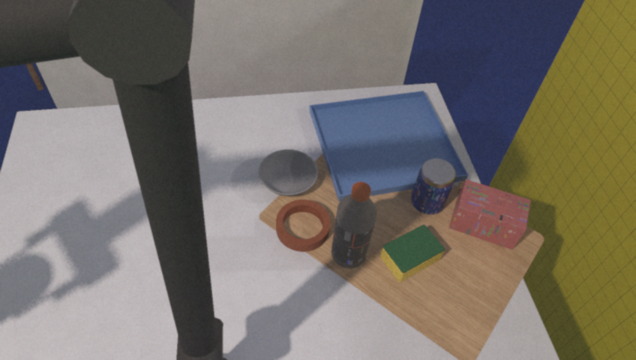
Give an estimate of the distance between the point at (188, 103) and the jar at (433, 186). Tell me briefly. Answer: Around 27.1 inches, point to point.
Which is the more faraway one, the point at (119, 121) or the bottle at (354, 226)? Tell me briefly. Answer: The point at (119, 121) is more distant.
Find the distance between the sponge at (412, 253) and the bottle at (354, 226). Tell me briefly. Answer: Roughly 5.9 inches.
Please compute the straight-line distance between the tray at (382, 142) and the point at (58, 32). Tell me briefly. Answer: Roughly 35.6 inches.
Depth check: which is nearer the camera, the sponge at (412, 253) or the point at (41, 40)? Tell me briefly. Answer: That's the point at (41, 40).
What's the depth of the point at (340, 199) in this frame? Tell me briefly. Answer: Looks like 39.9 inches.
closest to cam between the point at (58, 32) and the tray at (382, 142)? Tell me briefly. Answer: The point at (58, 32), by the look of it.
